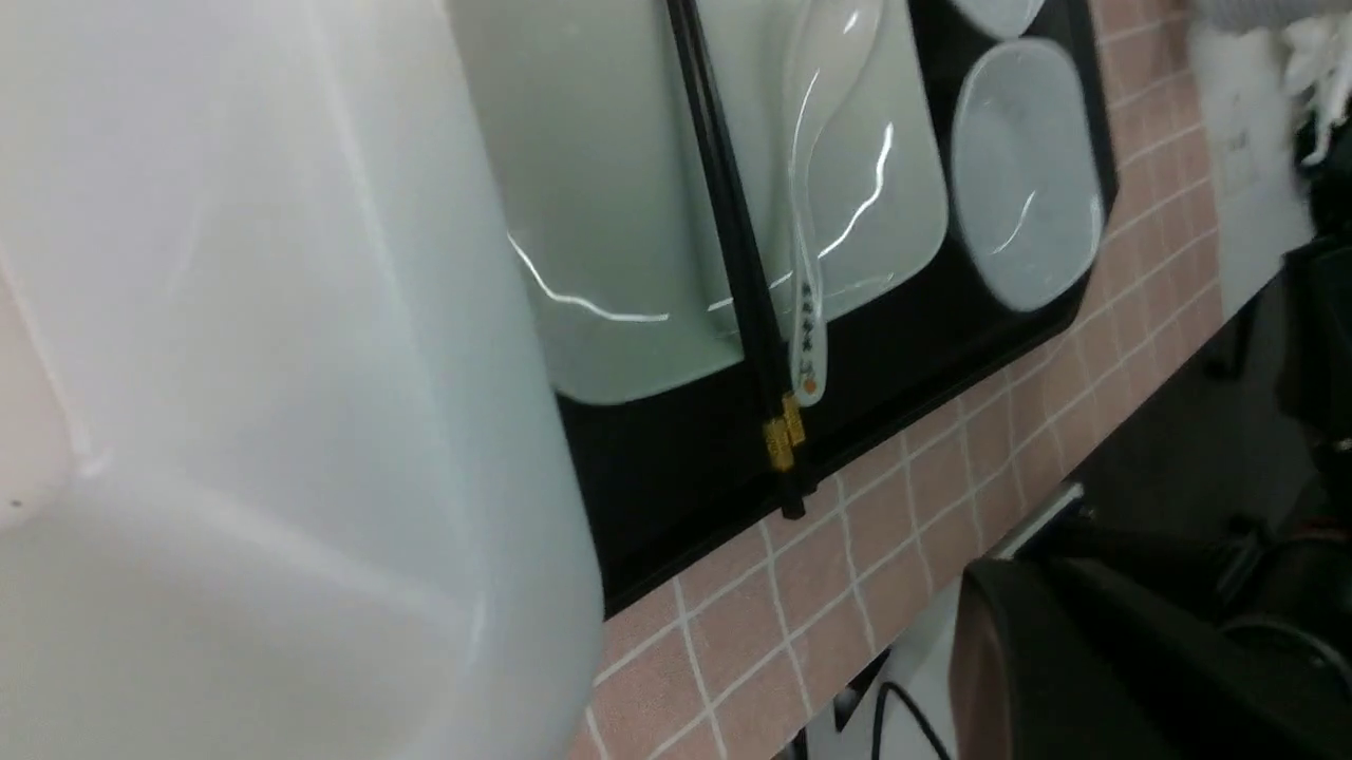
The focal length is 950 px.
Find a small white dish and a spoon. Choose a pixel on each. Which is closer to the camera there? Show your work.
Small white dish: pixel (1026, 177), depth ≈ 48.2 cm
Spoon: pixel (828, 33), depth ≈ 38.0 cm
Depths: 38.0 < 48.2
Closer: spoon
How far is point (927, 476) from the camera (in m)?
0.445
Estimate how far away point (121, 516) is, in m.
0.213
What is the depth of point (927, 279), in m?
0.431
